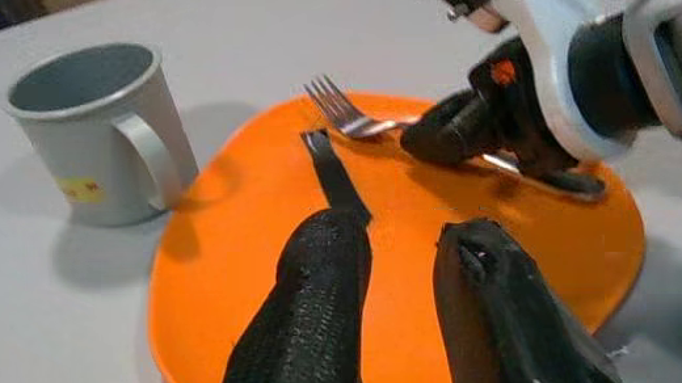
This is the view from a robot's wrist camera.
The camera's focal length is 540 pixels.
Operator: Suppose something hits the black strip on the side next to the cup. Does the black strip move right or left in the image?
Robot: right
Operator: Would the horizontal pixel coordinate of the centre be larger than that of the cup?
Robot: yes
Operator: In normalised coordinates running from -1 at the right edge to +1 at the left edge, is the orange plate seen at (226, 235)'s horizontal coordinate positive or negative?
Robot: positive
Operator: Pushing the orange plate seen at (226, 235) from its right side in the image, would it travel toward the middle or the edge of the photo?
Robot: the edge
